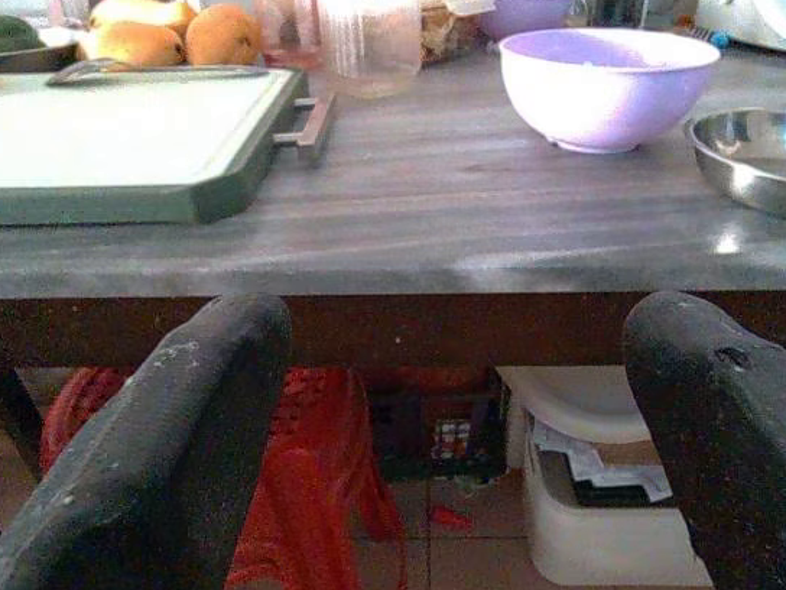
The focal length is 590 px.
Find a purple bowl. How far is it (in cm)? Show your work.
Position in the image: (597, 88)
Endpoints: (506, 90), (702, 90)
Span in pixels = 702 − 506 = 196 px
Physical span ≈ 12.1 cm
Depth = focal length × physical span / span in pixels = 590 × 12.1 / 196 = 36.4 cm
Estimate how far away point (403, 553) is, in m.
0.902
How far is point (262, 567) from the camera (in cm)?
53.4
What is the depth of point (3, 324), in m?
0.293
